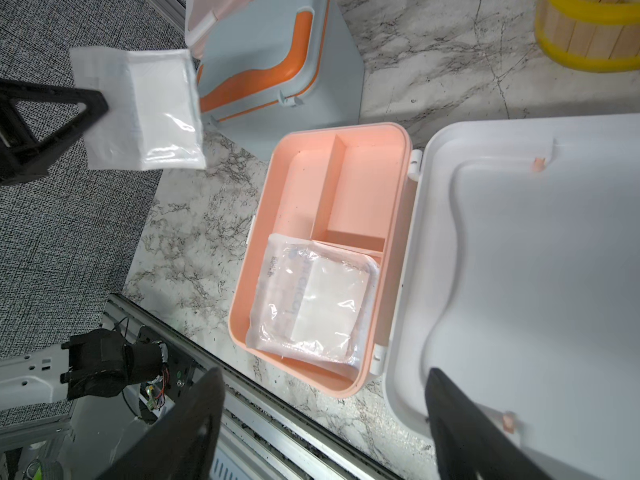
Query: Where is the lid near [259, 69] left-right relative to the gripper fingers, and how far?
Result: Left 85 millimetres.
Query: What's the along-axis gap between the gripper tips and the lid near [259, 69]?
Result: 317 millimetres.
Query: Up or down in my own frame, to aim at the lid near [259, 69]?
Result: Up.
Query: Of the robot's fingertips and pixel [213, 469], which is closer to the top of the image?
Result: The robot's fingertips.
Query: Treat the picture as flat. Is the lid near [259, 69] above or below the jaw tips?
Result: Above.
